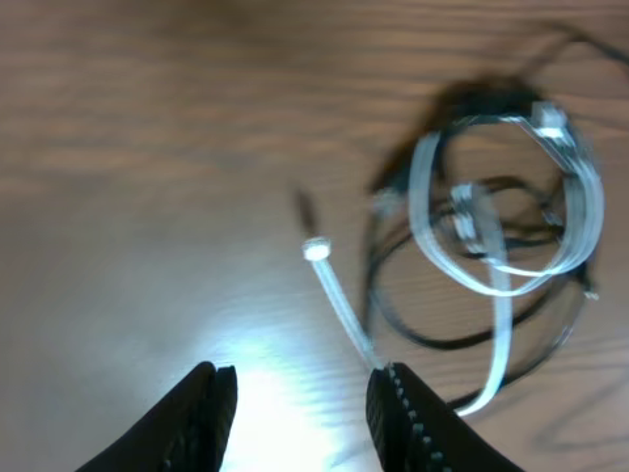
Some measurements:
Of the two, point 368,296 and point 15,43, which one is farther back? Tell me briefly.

Looking at point 368,296 and point 15,43, the one further back is point 368,296.

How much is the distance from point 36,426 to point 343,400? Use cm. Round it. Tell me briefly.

distance from point 36,426 to point 343,400 is roughly 19 cm

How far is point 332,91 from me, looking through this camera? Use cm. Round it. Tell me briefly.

The camera sees point 332,91 at a depth of 25 cm.

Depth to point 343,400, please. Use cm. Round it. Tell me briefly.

The camera is separated from point 343,400 by 28 cm.

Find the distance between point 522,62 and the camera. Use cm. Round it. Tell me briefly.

Relative to the camera, point 522,62 sits at a depth of 28 cm.

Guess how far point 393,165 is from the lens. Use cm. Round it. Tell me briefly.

From the viewpoint of this photo, point 393,165 is 27 cm away.

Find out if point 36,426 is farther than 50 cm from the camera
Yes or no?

No.

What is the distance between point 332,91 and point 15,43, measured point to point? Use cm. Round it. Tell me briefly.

The segment joining point 332,91 and point 15,43 has a length of 17 cm.

